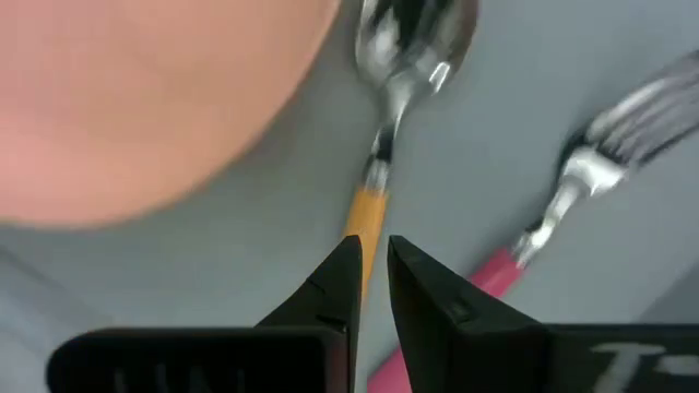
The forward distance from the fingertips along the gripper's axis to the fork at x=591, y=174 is 41 mm.
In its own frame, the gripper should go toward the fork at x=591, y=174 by 88 mm right and 13 mm up.
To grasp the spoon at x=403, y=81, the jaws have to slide right.
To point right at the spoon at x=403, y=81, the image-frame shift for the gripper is up.
